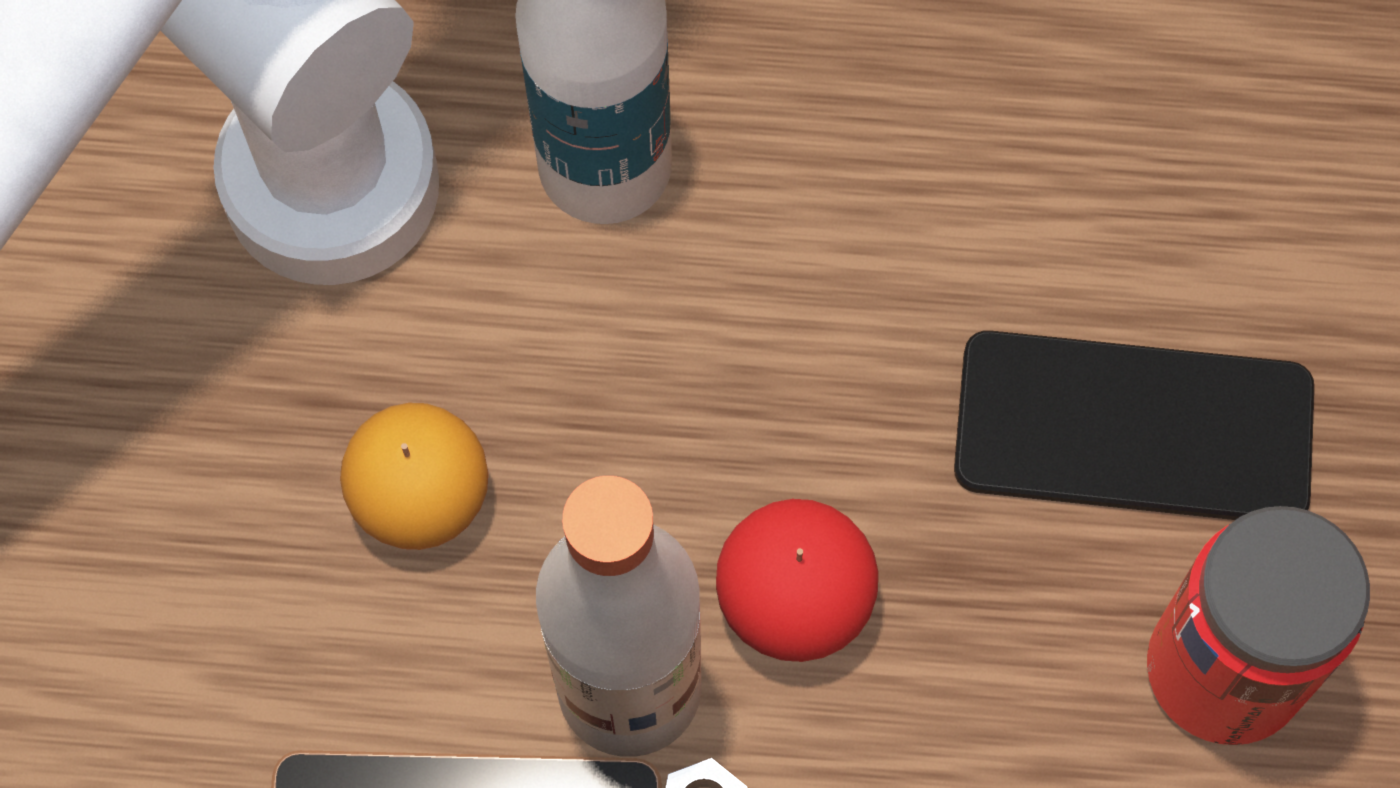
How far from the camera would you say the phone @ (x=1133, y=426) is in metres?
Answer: Maybe 1.12 metres.
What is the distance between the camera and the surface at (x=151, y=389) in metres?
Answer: Roughly 1.14 metres from the viewpoint.
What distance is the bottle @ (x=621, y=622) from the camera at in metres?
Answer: Around 0.92 metres.
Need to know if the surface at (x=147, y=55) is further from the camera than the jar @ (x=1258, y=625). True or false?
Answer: True.
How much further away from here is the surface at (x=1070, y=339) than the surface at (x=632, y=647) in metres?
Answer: 0.20 metres more distance.
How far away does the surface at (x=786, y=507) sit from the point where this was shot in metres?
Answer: Depth: 1.06 metres.
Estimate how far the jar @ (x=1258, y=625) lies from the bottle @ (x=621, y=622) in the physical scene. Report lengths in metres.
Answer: Just about 0.24 metres.
